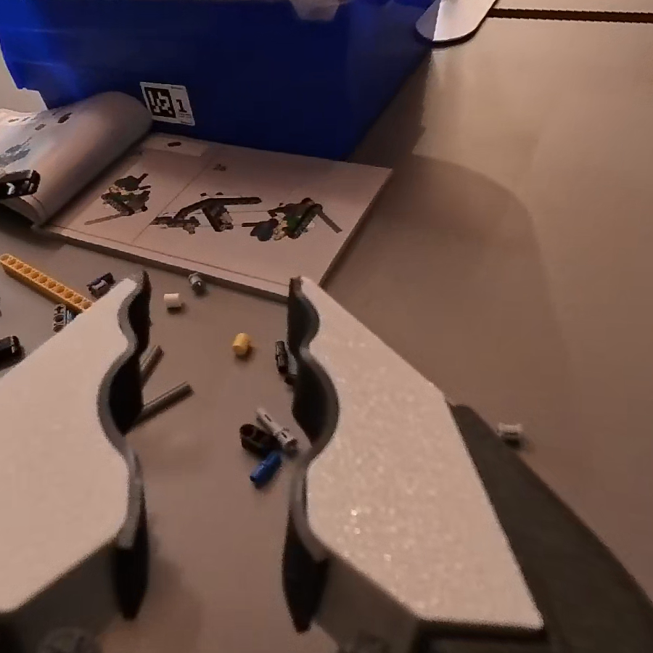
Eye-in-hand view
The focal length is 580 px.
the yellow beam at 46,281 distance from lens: 30.8 cm
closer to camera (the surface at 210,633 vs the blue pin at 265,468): the surface at 210,633
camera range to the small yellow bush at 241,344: 27.4 cm
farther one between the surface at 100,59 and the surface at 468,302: the surface at 100,59
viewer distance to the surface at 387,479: 8.2 cm
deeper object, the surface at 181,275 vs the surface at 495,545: the surface at 181,275
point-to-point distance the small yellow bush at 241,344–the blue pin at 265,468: 6.7 cm
